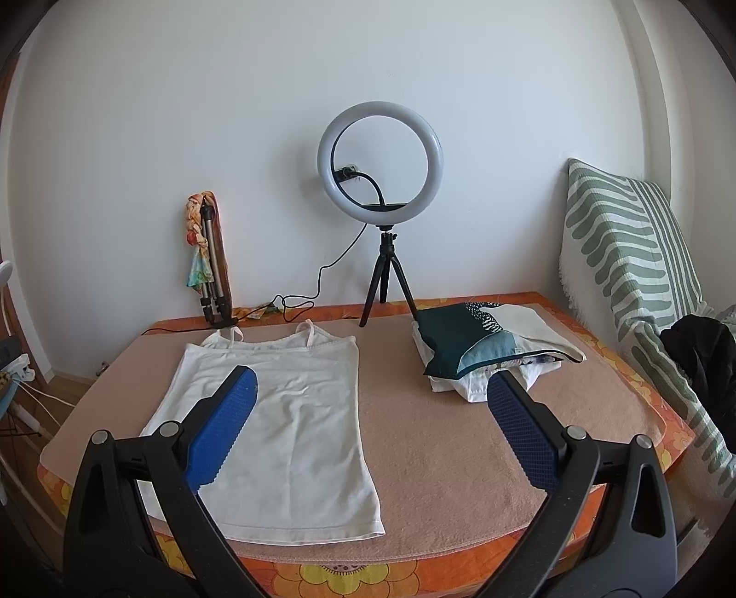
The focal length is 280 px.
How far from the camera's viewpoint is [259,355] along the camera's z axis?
20.08 inches

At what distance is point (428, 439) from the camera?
12.82 inches

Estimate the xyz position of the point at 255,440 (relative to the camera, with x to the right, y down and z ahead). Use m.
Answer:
(-0.153, 0.203, 0.320)

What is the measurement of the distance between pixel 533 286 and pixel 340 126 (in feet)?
2.265

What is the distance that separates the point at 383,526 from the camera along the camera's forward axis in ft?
0.708

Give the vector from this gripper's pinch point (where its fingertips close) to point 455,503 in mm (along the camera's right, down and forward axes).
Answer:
(92, 195, 104)

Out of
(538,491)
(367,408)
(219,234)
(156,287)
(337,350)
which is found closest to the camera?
(538,491)

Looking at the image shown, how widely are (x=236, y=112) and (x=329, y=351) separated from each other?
1.939 ft

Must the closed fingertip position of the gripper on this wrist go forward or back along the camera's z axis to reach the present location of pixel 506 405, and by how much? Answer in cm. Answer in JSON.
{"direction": "back", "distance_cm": 3.8}

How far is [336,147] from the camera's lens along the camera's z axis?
0.576 m

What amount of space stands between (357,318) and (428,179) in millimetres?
346

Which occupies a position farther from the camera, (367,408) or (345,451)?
(367,408)

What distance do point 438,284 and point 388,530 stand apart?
1.985 feet

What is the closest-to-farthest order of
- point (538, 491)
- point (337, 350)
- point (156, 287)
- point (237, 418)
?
point (237, 418), point (538, 491), point (337, 350), point (156, 287)

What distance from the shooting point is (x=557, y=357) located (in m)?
0.382

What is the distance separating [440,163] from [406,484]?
19.48 inches

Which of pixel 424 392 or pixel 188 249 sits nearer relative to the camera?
pixel 424 392

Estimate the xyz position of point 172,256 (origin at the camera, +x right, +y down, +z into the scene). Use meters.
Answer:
(-0.543, -0.091, 0.640)

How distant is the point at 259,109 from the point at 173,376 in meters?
0.617

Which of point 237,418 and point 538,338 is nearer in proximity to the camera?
point 237,418

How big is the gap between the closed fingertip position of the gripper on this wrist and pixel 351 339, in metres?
0.428

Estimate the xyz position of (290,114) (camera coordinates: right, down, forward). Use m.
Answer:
(-0.180, -0.403, 0.543)

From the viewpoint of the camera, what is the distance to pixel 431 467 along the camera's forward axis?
0.285m

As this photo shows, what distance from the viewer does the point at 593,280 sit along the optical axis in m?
0.571

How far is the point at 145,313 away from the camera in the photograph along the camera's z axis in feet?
2.273

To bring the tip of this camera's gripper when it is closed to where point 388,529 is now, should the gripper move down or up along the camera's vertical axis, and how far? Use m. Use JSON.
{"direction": "down", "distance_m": 0.208}

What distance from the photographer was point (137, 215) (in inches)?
22.84
